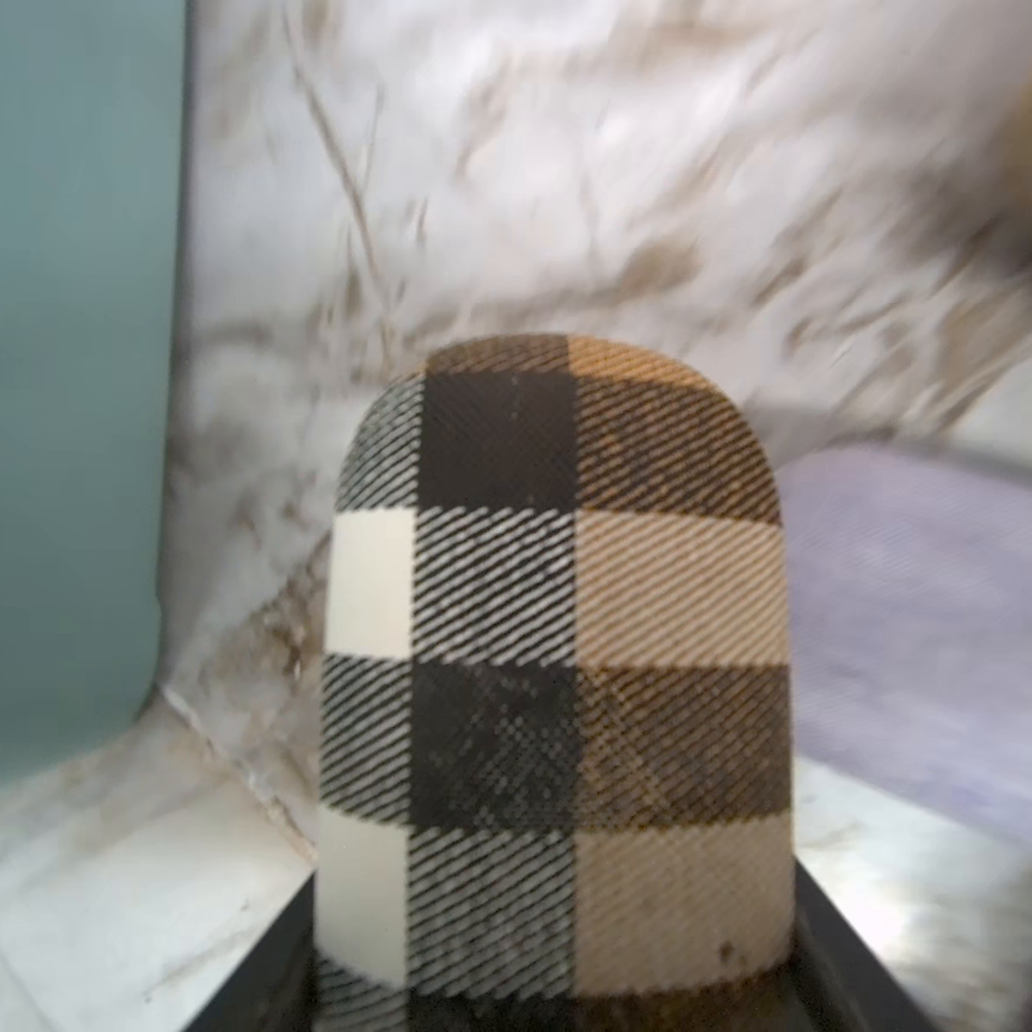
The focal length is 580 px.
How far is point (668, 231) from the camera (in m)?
0.15
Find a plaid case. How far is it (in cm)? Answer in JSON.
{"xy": [555, 826], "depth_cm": 6.0}
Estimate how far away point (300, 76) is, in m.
0.16
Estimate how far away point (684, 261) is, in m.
0.15
